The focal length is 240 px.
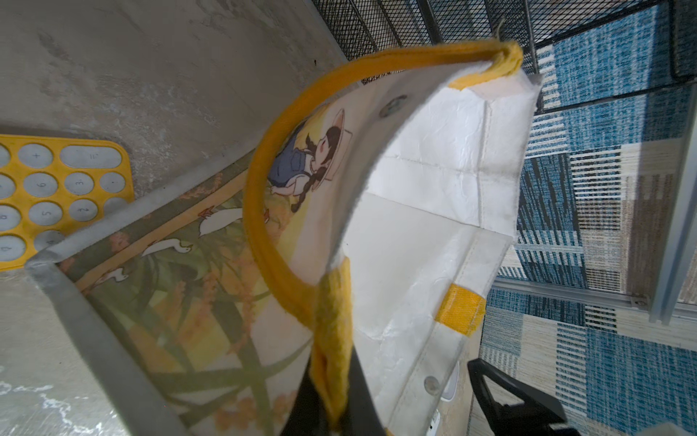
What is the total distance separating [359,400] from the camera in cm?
6.3

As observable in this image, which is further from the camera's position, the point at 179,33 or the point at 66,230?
the point at 179,33

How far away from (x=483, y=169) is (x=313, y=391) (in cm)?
20.8

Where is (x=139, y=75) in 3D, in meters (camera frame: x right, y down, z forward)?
(-0.186, -0.120, 0.228)

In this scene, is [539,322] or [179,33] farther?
[539,322]

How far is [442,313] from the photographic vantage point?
9.49 inches

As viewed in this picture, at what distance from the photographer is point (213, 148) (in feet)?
0.879

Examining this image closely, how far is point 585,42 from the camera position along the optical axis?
12.05 inches

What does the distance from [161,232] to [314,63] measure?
0.298 metres

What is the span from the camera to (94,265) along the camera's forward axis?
201mm

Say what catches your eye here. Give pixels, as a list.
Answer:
- handle [260, 233]

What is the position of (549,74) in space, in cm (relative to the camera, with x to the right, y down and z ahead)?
(30.3, -18.4, 34.8)

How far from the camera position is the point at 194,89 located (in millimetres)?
258

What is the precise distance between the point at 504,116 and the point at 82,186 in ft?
1.055

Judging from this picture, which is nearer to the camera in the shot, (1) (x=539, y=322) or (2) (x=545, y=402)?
(2) (x=545, y=402)

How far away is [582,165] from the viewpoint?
1.436 ft

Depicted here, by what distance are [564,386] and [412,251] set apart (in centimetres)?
83.9

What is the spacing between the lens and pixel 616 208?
477 mm
